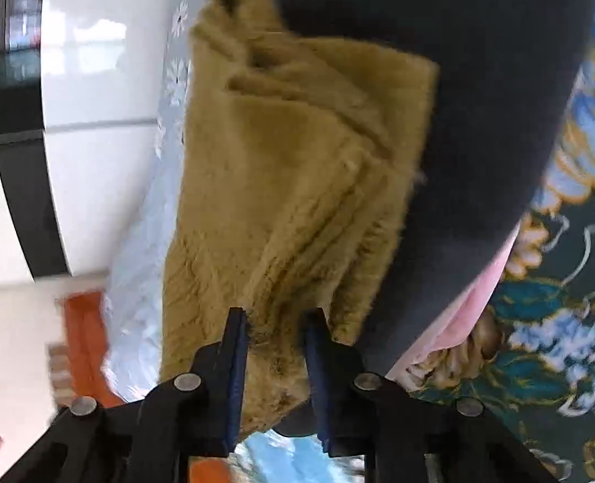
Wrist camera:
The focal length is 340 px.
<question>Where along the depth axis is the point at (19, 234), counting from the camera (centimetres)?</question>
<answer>140.2cm</answer>
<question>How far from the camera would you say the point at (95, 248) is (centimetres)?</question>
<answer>167.1cm</answer>
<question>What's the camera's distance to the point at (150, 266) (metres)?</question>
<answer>1.066m</answer>
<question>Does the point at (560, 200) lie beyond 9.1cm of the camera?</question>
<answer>Yes</answer>
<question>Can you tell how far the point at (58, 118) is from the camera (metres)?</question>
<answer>1.189m</answer>
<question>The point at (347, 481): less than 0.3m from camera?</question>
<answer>No</answer>
